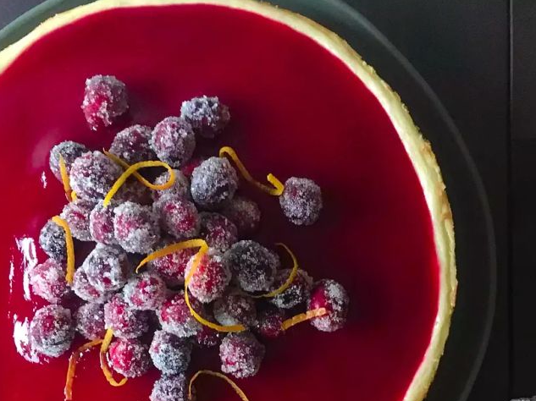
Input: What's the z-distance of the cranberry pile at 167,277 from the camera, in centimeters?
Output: 42.2 centimeters
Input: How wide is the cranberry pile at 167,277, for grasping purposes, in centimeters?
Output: 11.7 centimeters
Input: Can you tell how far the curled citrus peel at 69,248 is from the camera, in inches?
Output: 16.7 inches
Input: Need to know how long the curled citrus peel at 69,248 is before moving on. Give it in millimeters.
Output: 24 millimeters
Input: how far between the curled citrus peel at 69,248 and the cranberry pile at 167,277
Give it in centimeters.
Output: 3.7 centimeters
